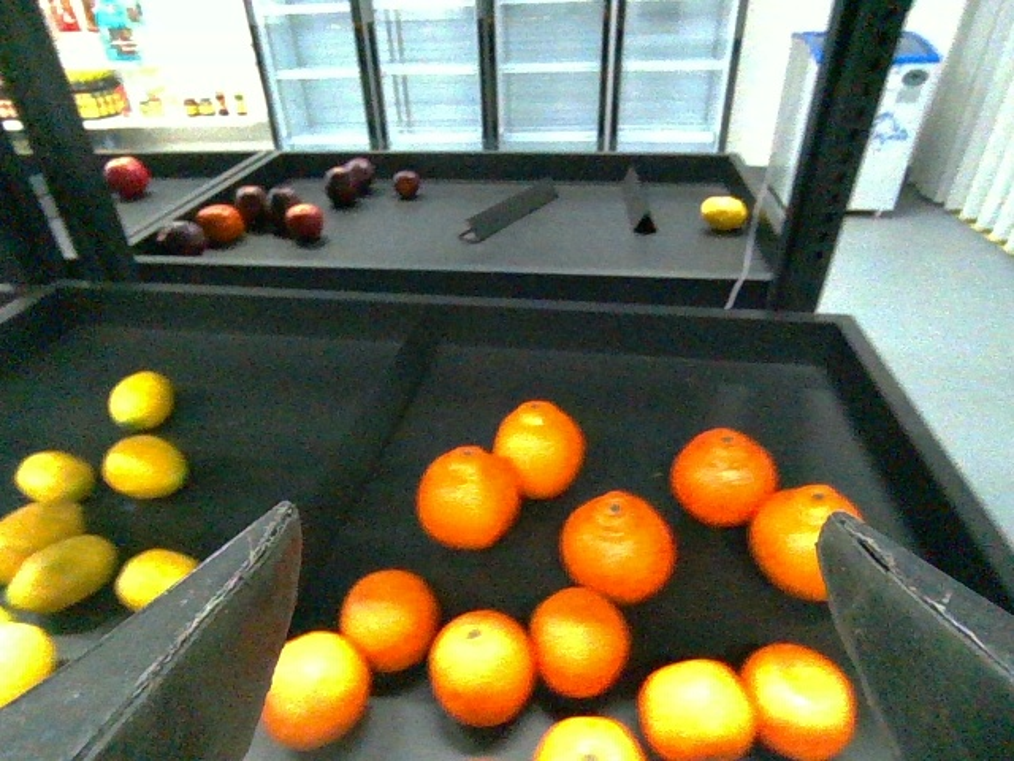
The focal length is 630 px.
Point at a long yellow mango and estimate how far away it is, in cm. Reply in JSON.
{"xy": [59, 573], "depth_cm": 54.2}
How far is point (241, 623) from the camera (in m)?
0.080
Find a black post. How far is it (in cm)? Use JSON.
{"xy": [816, 143], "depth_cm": 76.1}
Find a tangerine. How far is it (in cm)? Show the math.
Pixel: (620, 543)
Edge pixels: (565, 520), (672, 571)
Span in pixels = √((672 − 565)² + (571 − 520)²) = 119 px
Physical span ≈ 10.0 cm
Distance from the camera = focal length × physical span ÷ span in pixels = 630 × 10.0 ÷ 119 = 52.9 cm
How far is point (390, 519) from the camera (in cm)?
67.3
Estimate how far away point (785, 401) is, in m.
0.819
